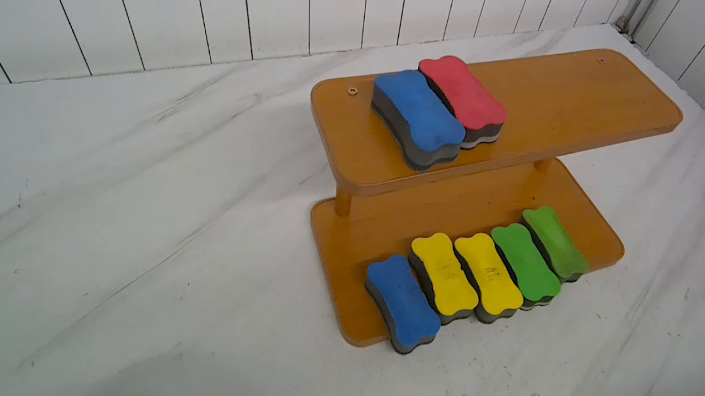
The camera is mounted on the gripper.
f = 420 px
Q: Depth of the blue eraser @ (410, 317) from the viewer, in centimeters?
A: 32.3 centimeters
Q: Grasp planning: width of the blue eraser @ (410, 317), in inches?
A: 1.4 inches
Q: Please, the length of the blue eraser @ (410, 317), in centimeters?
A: 6.7 centimeters
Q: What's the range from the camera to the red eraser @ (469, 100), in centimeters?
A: 28.4 centimeters
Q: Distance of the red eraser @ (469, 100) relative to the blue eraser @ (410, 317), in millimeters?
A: 157 millimeters
